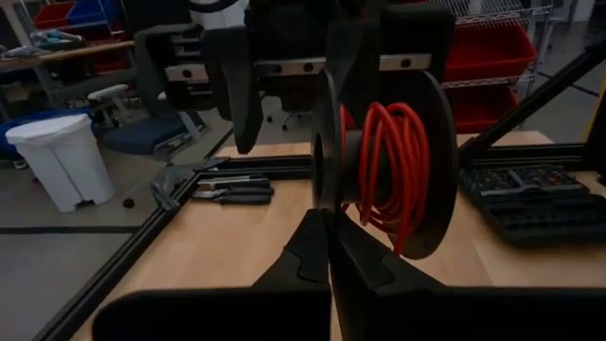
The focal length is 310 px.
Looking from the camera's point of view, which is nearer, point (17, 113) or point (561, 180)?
point (561, 180)

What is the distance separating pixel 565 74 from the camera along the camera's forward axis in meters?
0.458

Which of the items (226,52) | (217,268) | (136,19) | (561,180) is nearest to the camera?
(226,52)

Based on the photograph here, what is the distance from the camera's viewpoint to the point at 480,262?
1.219 feet

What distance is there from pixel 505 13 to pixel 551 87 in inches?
70.03

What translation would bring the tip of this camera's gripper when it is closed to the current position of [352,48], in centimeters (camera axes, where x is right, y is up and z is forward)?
(1.5, 8.6, 5.4)

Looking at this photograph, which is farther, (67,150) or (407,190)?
(67,150)

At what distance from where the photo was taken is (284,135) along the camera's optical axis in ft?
10.142

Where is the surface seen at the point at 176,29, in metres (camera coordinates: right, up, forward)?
(-0.079, 0.088, 0.187)

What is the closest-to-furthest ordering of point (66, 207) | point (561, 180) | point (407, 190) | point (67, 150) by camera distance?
1. point (407, 190)
2. point (561, 180)
3. point (67, 150)
4. point (66, 207)

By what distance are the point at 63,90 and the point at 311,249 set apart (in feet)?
12.025

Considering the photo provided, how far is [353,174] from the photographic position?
0.353 feet

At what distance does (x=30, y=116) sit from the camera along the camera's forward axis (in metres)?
2.600

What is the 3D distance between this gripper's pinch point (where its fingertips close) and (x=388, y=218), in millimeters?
21

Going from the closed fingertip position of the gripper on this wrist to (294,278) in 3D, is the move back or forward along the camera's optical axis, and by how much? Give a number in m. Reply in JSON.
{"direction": "back", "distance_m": 0.049}

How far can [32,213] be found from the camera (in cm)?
225.1

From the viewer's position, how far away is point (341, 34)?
0.544 feet

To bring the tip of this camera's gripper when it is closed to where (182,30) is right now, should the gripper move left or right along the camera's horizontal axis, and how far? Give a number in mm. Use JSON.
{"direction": "left", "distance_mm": 85}

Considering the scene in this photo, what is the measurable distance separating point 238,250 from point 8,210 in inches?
113.83

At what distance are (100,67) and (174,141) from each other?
2.532 metres

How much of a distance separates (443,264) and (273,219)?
0.262 meters

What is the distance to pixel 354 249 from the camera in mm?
76

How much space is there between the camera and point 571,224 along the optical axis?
391 mm

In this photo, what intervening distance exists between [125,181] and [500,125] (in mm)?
2740

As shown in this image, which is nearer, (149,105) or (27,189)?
(149,105)

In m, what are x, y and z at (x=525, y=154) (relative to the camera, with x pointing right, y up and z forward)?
(0.405, 0.034, 0.559)

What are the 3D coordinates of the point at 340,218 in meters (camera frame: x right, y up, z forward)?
(0.011, -0.014, 0.094)
